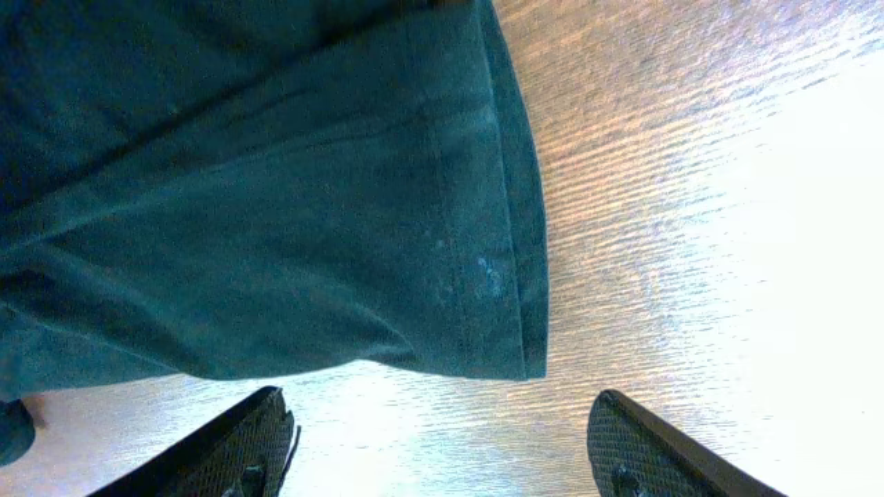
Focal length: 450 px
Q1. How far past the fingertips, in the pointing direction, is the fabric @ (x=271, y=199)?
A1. Approximately 0.099 m.

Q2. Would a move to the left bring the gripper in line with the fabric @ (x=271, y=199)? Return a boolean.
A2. True

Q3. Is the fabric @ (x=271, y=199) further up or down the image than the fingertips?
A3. Up.

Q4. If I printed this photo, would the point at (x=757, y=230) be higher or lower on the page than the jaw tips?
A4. Higher.

